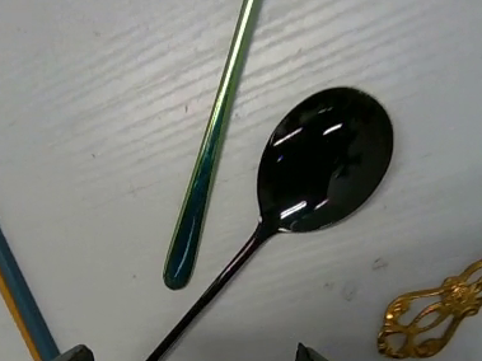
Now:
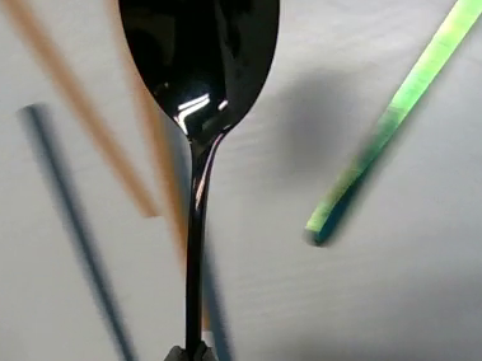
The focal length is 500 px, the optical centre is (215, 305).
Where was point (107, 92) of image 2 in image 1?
out of view
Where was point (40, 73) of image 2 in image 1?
out of view
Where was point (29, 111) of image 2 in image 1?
out of view
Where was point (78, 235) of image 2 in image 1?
out of view
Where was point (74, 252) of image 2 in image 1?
out of view
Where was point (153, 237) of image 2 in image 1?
out of view
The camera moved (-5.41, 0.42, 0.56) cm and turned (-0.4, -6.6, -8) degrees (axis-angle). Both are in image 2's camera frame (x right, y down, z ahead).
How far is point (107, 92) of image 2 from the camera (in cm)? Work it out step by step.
Match in image 1: out of view, so can't triangulate
Estimated depth ≈ 21.9 cm
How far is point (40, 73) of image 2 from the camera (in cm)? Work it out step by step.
Match in image 1: out of view, so can't triangulate
Estimated depth ≈ 22.9 cm
